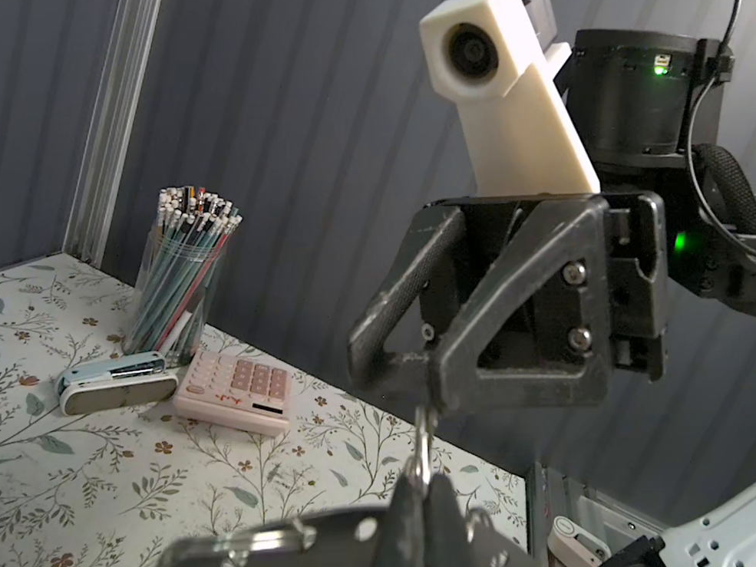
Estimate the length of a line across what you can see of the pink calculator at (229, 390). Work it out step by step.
True size ≈ 11.5 cm
Edge pixels: (182, 380), (286, 403)
Apparent size = sqrt((286 - 182)^2 + (403 - 380)^2) = 107 px
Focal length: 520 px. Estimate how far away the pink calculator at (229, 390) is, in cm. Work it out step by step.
Distance = focal length * true size / apparent size = 520 * 11.5 / 107 = 55.9 cm
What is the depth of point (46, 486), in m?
0.424
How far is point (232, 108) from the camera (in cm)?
71.8
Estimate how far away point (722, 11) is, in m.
0.590
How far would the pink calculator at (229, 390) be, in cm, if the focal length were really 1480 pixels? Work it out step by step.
Distance = focal length * true size / apparent size = 1480 * 11.5 / 107 = 159.1 cm
